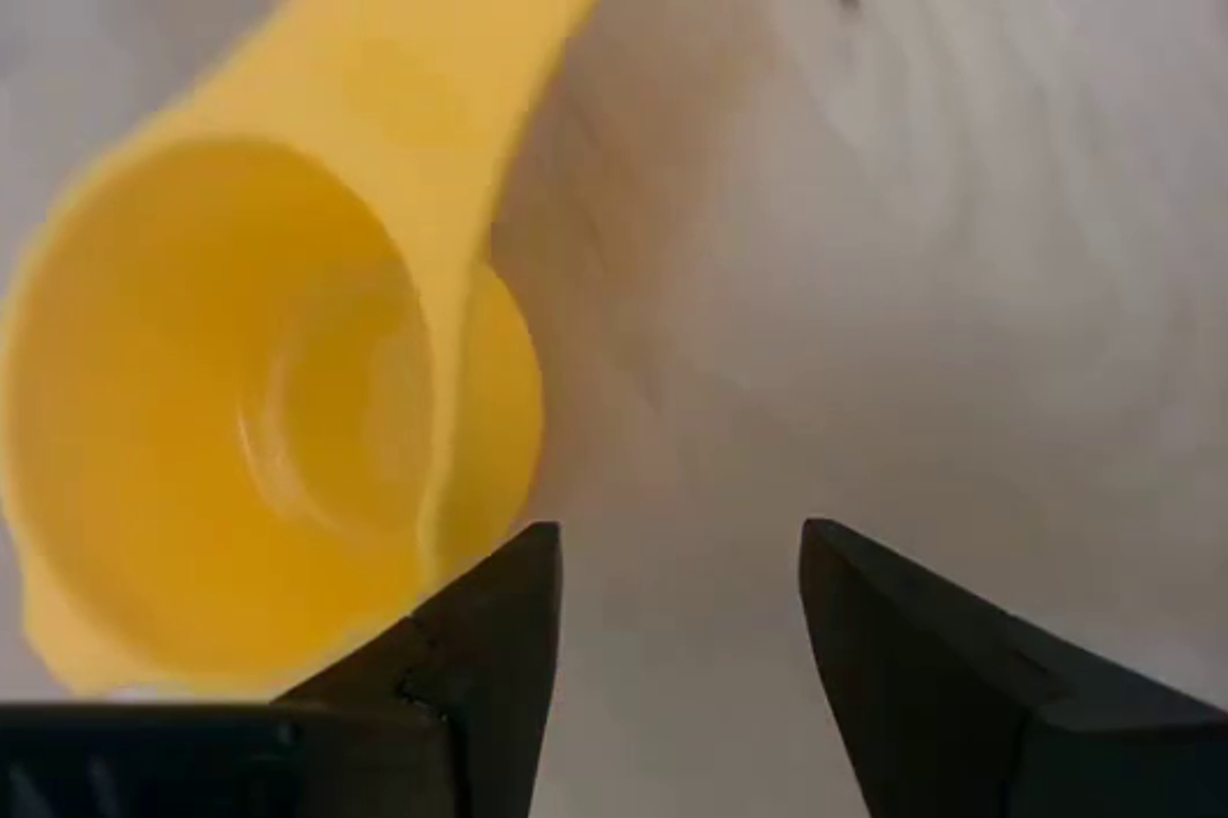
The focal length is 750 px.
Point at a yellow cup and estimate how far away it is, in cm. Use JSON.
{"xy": [265, 404], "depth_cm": 13.9}
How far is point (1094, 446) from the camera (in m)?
0.099
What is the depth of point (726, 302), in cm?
11.5
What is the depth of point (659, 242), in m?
0.118
